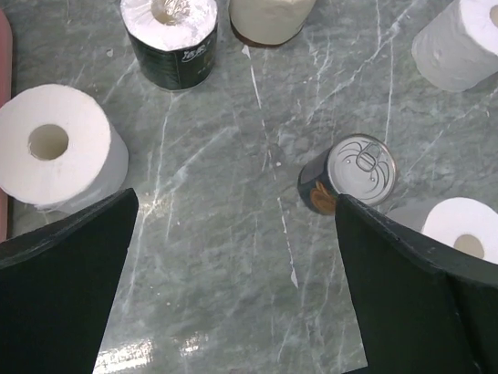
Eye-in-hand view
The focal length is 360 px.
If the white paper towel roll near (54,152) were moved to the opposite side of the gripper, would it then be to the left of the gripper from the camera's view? no
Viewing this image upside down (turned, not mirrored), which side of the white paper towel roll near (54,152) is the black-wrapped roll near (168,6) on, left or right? left
